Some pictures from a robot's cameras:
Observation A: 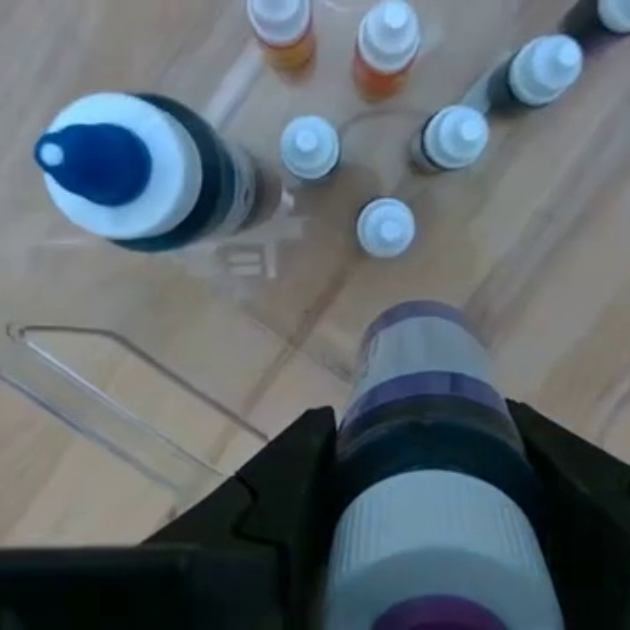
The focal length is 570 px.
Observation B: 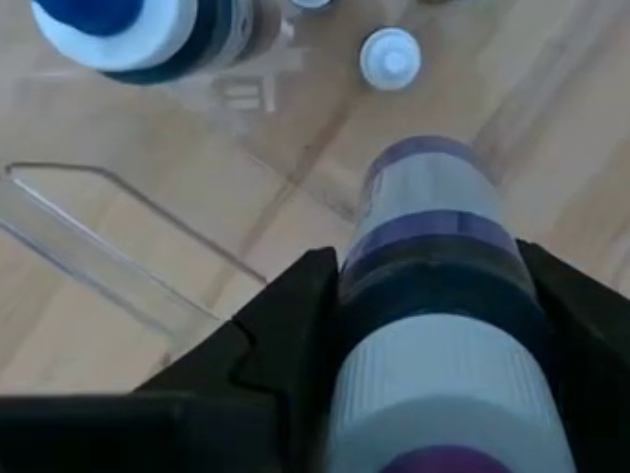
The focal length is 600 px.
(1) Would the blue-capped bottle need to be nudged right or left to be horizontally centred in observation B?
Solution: Right.
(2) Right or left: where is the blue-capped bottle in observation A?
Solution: Left.
